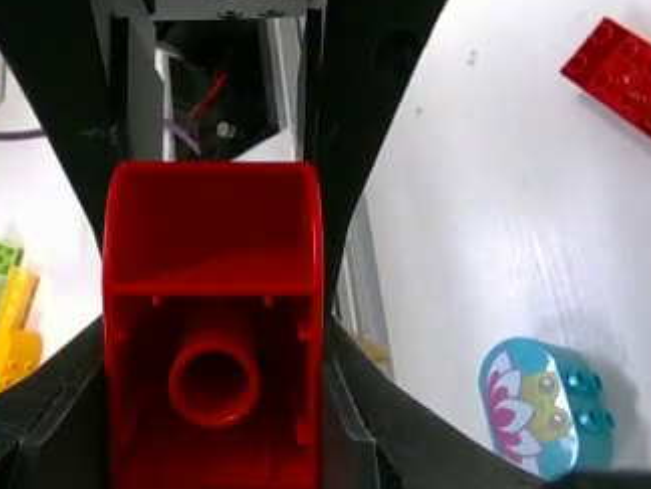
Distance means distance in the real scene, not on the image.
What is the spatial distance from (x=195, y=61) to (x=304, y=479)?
1.570 ft

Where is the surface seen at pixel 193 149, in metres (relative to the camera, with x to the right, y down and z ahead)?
(-0.097, -0.069, 0.568)

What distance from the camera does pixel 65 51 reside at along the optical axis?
124mm

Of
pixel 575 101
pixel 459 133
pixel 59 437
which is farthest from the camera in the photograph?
pixel 459 133

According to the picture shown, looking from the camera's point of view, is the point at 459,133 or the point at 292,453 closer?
the point at 292,453

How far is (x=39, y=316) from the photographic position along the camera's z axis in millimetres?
687

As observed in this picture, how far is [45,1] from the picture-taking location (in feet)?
0.38

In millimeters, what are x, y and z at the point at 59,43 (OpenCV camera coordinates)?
(-43, -32, 123)

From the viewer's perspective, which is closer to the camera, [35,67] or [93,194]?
[35,67]

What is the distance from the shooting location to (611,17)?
38.4 cm

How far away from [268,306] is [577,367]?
25.2 centimetres

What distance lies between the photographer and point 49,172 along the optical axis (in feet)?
2.39

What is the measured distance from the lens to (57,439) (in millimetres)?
86

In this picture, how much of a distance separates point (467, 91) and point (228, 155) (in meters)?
0.18

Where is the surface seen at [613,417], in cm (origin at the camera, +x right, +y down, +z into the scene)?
(12.1, 7.3, 34.7)

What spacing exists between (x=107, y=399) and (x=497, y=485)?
0.207 feet

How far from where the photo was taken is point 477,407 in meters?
0.39

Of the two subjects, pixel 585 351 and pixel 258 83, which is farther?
pixel 258 83

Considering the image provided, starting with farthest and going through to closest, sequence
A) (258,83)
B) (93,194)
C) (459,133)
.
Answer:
(258,83) → (459,133) → (93,194)

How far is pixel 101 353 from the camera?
0.12m

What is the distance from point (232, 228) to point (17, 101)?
773 mm

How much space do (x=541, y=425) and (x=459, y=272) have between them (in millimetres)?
100

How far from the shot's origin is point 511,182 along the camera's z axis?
402 mm
